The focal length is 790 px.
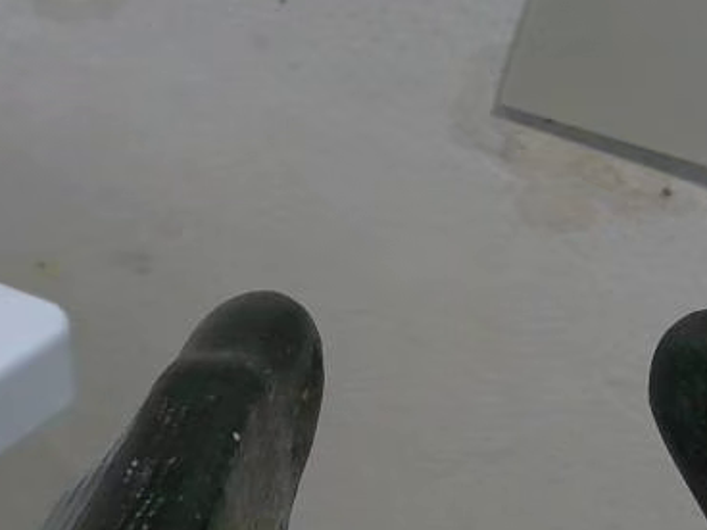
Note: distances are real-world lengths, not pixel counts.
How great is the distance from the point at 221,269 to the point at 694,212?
11.16 inches

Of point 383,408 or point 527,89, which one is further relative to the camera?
point 383,408

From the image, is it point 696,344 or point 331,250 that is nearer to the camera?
point 696,344

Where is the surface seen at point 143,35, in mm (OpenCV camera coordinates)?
(-120, -132, 463)

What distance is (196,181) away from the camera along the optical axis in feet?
1.591

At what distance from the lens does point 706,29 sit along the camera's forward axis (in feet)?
1.143

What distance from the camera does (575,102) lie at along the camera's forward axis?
384 mm

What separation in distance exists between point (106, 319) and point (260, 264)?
13.3cm

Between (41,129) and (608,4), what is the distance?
0.352m

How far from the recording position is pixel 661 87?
1.198 feet

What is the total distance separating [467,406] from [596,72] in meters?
0.211

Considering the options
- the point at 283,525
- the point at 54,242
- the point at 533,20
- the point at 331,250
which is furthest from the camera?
the point at 54,242

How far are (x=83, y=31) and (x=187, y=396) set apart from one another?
45.2cm

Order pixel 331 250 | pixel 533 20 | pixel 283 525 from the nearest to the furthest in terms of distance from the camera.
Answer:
pixel 283 525
pixel 533 20
pixel 331 250

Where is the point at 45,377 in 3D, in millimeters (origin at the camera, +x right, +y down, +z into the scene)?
(-149, 55, 395)

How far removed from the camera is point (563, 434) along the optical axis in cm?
45.4

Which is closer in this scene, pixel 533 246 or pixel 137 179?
pixel 533 246

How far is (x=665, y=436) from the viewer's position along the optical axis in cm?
10.0

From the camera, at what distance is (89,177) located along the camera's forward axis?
51.2 centimetres

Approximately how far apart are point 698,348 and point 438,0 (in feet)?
1.109

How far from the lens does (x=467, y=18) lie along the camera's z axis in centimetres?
39.1

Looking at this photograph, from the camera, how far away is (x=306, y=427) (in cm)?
9.8

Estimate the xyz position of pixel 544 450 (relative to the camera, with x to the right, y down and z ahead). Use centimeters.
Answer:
(11.6, 11.2, 46.3)
